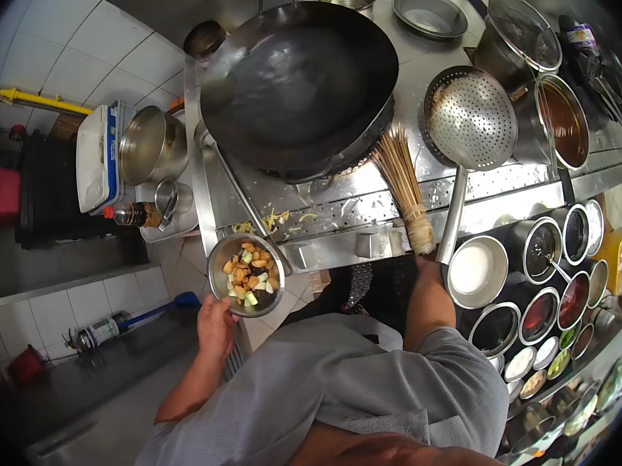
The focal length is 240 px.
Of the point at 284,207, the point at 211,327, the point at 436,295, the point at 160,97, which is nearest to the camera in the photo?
the point at 211,327

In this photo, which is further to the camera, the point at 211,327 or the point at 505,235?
the point at 505,235

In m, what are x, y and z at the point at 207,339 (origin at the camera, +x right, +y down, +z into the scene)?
(-0.182, 0.192, 0.368)

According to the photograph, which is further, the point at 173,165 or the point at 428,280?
the point at 173,165

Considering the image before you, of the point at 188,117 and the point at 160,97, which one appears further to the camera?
the point at 160,97

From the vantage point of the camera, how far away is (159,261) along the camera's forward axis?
1620mm

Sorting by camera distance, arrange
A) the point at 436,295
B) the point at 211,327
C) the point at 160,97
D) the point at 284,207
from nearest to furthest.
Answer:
the point at 211,327
the point at 436,295
the point at 284,207
the point at 160,97

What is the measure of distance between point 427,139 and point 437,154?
0.046 meters

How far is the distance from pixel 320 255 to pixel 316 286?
83.3 centimetres

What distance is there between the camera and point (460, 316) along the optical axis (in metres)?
0.524

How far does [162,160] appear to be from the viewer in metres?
0.608

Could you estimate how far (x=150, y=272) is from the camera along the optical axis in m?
1.482

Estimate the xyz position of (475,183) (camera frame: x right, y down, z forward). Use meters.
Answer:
(0.431, -0.123, 0.508)

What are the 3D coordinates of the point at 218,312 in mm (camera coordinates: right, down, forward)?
(-162, 142, 382)

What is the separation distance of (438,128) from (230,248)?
537mm

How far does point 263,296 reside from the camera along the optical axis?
1.390 feet

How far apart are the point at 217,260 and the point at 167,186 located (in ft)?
1.519

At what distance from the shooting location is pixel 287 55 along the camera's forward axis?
0.490 meters

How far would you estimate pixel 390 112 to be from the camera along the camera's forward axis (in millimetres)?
520

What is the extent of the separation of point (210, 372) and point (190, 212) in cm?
55.3

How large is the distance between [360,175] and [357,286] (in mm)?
842

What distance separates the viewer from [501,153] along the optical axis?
0.416m

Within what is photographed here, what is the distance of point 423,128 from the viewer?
1.689ft
